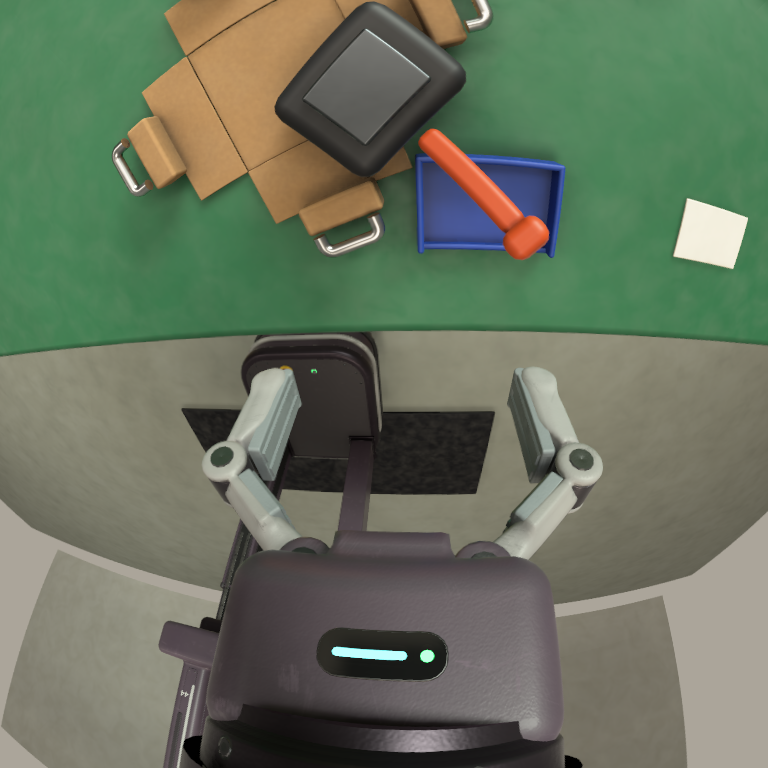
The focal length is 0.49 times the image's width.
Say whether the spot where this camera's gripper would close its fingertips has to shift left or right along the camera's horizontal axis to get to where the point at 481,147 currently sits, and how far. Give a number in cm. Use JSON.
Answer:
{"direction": "right", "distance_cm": 7.9}

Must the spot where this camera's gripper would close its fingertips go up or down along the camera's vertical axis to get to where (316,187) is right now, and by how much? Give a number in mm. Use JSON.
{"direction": "up", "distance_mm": 179}

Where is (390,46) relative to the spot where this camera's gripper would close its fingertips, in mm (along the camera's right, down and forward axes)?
(-2, -222, 54)

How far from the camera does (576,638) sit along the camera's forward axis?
4.239 m

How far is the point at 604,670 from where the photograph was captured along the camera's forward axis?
12.242 feet

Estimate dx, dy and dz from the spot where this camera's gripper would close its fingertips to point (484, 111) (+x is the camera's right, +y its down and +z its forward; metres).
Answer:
(0.080, -0.233, 0.131)

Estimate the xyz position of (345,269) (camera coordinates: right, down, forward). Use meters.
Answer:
(-0.039, -0.116, 0.364)

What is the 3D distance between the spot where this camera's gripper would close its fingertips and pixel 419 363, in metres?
1.403

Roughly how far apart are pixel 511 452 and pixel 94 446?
2.874 meters

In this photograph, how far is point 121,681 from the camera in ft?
12.034

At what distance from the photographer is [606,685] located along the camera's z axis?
3.538 metres

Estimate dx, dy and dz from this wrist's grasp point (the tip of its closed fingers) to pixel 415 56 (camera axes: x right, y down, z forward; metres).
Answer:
(0.015, -0.220, 0.062)

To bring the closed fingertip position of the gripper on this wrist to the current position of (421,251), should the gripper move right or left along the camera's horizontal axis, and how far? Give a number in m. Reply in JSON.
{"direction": "right", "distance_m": 0.028}

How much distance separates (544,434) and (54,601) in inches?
360.32

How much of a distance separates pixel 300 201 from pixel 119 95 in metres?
0.242

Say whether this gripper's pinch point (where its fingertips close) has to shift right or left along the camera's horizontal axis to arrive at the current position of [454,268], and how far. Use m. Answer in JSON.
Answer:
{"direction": "right", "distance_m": 0.064}

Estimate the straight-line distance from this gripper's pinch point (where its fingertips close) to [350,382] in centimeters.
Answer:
112.8

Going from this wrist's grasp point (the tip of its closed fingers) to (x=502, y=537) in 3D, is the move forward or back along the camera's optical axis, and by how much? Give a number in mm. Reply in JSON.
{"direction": "back", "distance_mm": 46}

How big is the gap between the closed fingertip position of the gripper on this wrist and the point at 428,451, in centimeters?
178.1

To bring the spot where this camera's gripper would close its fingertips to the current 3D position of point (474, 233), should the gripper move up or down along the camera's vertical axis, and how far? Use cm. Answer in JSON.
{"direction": "up", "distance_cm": 14.2}
